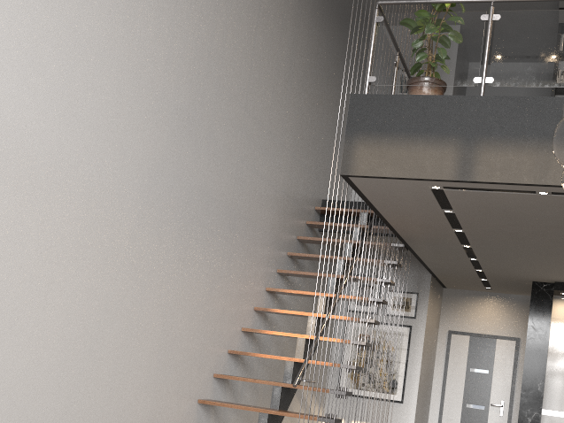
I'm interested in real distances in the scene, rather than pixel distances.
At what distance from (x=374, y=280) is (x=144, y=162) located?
2.76 m

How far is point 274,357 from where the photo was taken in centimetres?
666

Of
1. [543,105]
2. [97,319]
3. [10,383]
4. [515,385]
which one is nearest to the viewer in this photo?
[10,383]

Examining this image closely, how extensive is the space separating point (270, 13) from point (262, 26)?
23 centimetres

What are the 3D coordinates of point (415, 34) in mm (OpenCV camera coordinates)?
(964, -1259, 5722)

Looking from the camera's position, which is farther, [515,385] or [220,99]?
[515,385]

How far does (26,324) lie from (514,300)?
7.84 metres

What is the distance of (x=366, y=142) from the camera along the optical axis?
5.57 metres

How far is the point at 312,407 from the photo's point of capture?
367 inches

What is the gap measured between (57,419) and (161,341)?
1264 mm

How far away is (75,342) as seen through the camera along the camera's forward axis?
4.67 m

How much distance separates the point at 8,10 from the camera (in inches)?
160

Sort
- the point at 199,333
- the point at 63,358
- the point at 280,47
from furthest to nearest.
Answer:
1. the point at 280,47
2. the point at 199,333
3. the point at 63,358

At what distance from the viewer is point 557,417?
29.6 ft

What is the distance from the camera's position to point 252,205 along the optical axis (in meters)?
7.18

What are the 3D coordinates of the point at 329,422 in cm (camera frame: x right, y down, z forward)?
(37, 164, 589)

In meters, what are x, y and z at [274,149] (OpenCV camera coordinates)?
(-0.07, -0.59, 7.63)

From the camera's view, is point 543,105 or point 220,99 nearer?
point 543,105

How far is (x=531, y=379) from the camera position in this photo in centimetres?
892

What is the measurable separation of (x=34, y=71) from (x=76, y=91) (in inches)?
14.8

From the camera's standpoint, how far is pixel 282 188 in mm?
7880

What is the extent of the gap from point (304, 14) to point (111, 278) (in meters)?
4.23

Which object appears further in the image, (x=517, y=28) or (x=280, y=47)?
(x=280, y=47)
